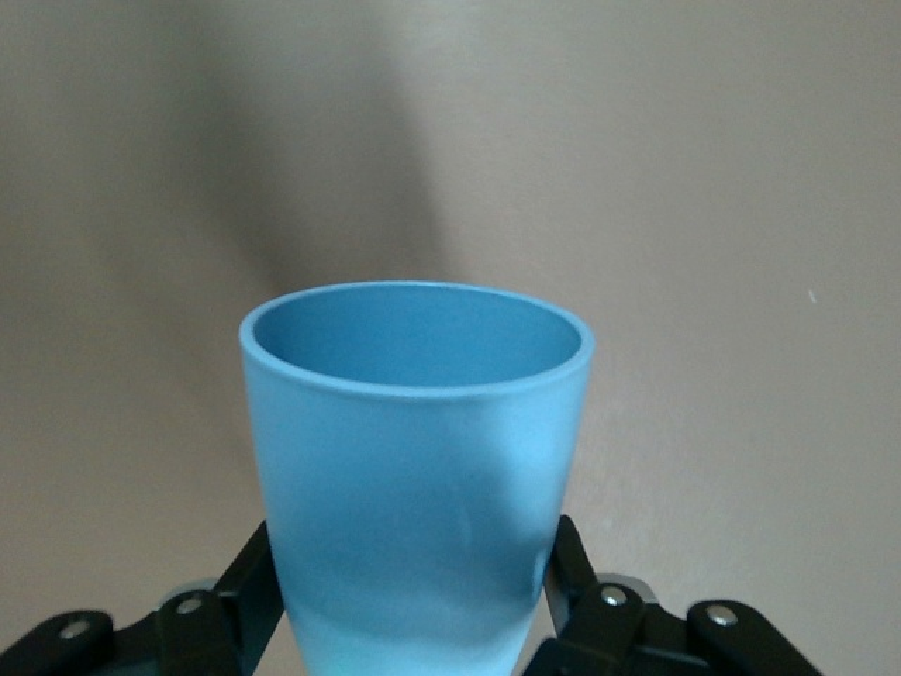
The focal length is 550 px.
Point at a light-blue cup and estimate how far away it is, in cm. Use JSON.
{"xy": [417, 404], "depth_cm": 9.9}
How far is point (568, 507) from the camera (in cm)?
29.3
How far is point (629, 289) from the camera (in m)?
0.284
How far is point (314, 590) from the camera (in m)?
0.122
